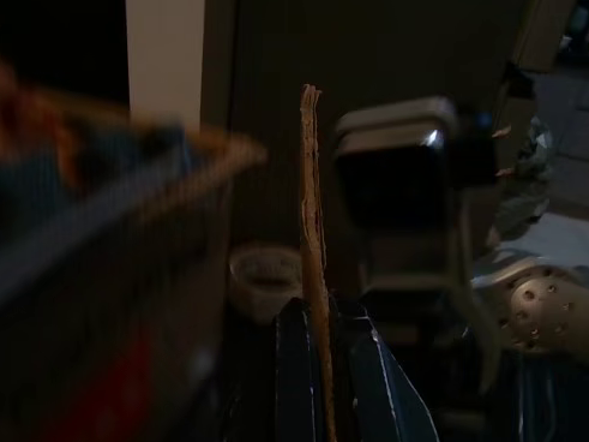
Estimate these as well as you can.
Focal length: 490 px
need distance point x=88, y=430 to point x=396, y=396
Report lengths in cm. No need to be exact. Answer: about 21 centimetres
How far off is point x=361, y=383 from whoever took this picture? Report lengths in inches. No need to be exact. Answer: about 3 inches
